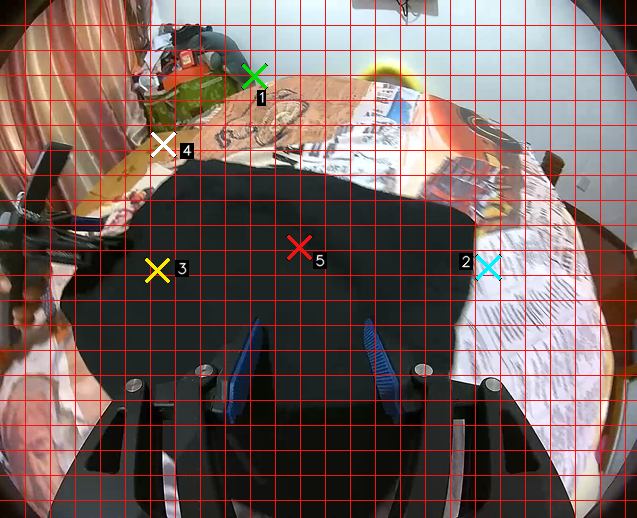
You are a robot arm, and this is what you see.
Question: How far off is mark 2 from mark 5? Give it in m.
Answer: 0.135

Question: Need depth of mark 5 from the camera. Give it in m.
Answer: 0.154

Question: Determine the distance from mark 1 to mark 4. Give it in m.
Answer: 1.012

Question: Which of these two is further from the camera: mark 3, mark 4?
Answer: mark 4

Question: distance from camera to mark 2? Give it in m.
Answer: 0.143

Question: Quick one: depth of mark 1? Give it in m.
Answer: 1.208

